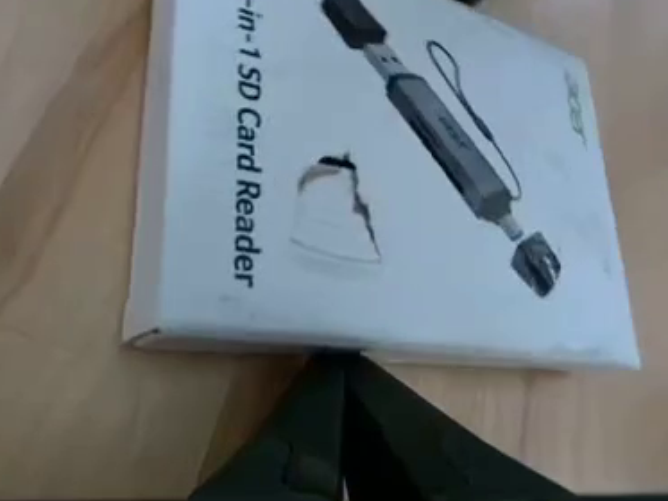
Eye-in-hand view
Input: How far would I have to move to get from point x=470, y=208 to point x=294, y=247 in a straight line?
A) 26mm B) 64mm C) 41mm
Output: C
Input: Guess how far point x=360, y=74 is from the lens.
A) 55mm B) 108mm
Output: B
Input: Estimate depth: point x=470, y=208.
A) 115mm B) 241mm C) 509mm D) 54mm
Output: A
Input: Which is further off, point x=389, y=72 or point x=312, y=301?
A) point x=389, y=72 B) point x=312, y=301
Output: A
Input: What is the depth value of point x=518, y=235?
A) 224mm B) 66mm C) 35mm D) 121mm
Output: D
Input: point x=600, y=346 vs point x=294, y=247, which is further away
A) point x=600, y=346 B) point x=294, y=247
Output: A
